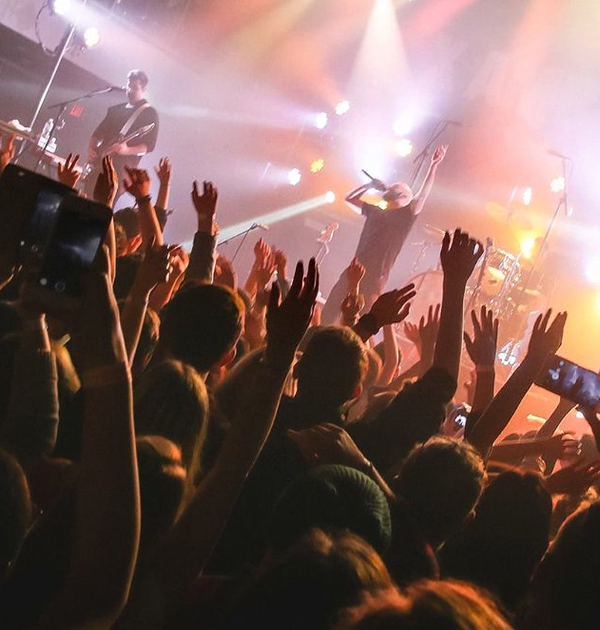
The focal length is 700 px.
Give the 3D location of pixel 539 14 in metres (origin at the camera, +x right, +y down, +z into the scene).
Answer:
(4.26, -5.34, 12.41)

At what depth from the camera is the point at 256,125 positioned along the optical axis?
44.6 feet

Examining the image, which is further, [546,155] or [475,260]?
[546,155]

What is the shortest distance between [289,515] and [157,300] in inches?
67.5

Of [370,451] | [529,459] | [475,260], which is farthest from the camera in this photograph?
[529,459]

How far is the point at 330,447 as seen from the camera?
1796 mm

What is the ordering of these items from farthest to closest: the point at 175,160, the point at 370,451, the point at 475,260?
the point at 175,160
the point at 475,260
the point at 370,451

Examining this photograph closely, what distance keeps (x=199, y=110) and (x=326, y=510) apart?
12.4 metres

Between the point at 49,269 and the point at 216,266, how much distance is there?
229 cm

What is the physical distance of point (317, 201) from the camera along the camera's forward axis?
13.9 meters

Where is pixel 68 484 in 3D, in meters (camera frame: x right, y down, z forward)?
(-0.44, 0.32, 1.32)

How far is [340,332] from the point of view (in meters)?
2.09

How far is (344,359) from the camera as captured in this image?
204cm

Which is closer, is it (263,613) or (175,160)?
(263,613)

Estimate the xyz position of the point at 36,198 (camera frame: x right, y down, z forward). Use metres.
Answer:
(-0.48, -0.21, 1.28)

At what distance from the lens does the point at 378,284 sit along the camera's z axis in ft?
24.1

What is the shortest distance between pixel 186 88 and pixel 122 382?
12.3 metres

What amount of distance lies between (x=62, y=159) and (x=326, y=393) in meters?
6.45

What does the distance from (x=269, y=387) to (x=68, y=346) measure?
36.5 inches

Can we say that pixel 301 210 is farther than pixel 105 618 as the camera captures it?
Yes

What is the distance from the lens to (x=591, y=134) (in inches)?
521

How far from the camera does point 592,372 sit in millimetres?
3232

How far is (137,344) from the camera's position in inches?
81.0
